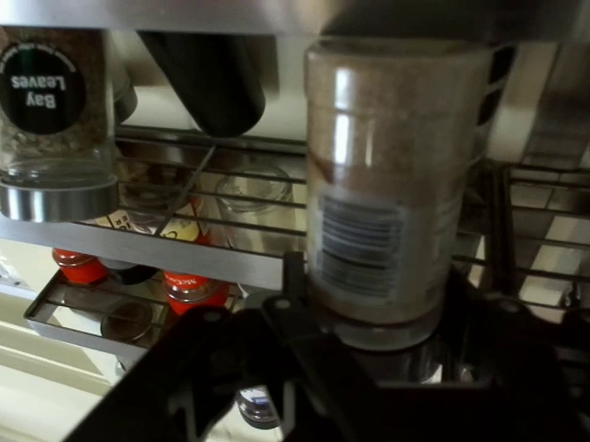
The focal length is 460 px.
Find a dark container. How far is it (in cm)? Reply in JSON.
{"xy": [220, 87], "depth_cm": 20.0}
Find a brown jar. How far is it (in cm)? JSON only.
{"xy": [386, 156], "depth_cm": 10.8}
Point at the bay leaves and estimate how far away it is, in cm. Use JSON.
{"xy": [42, 100], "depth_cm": 16.0}
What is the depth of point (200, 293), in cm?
31.2
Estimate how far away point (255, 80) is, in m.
0.215
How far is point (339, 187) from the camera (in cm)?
11.7
